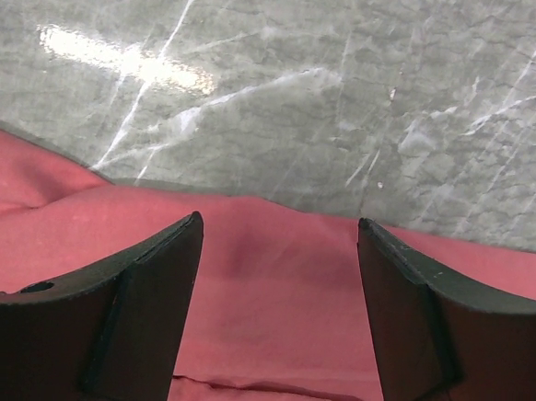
gripper lateral delta to the salmon-pink cloth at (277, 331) (mm; positive means right): -4
